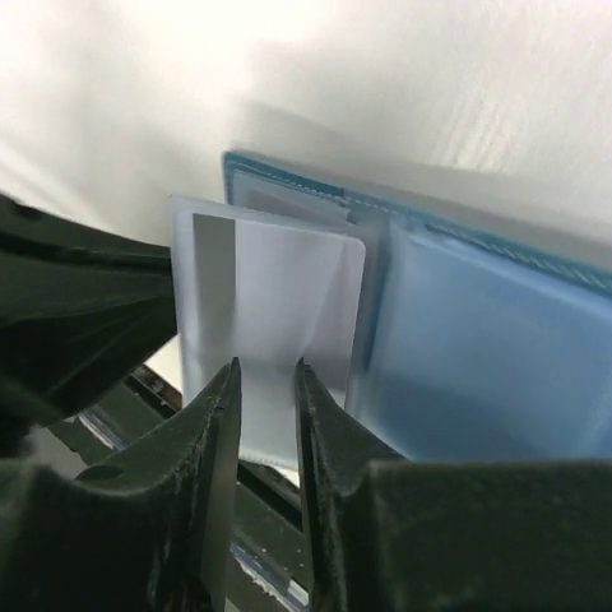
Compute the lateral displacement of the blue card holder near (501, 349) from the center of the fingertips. 7.0 cm right
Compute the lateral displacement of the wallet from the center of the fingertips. 6.3 cm right
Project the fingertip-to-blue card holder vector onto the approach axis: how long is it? 0.5 cm
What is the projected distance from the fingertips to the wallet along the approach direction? 0.9 cm
